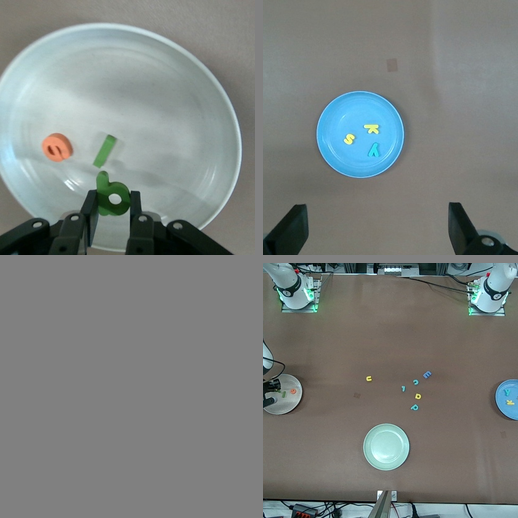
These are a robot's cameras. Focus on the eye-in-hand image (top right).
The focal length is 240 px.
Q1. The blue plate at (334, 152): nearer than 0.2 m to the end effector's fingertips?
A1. No

